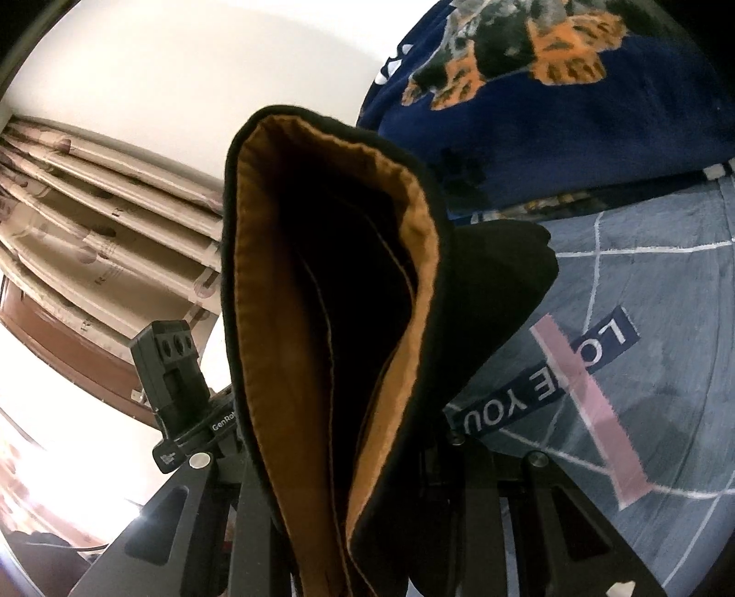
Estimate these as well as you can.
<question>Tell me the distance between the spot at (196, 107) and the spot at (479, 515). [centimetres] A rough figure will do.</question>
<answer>98 centimeters</answer>
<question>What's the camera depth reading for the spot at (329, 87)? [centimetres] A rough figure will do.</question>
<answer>51 centimeters</answer>
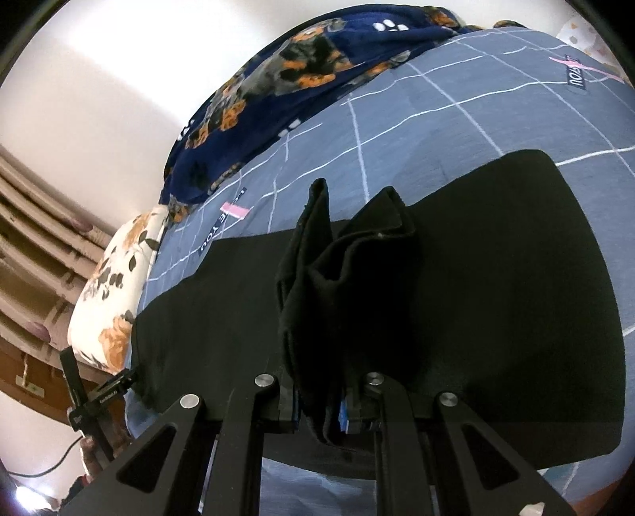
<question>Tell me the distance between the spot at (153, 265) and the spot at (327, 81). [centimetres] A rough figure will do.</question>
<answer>70 centimeters</answer>
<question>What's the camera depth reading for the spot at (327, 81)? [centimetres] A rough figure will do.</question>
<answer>32 centimeters</answer>
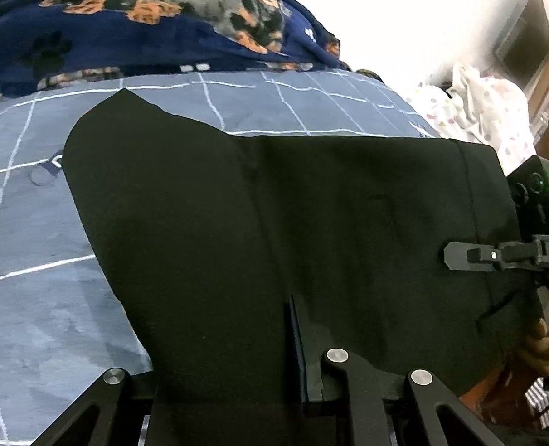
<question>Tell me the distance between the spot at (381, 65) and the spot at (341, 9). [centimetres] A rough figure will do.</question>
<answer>30 centimeters</answer>
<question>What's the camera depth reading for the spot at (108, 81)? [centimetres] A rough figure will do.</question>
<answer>30 centimeters</answer>
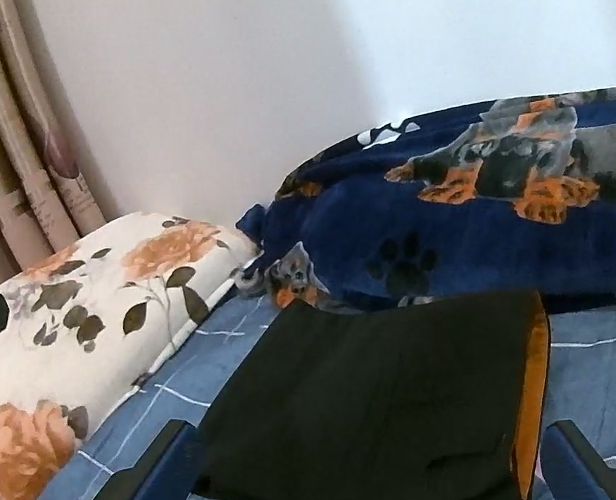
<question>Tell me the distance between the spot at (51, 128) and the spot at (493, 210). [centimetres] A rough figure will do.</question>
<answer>105 centimeters</answer>
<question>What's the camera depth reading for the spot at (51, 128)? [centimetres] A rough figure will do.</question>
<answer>94 centimeters</answer>
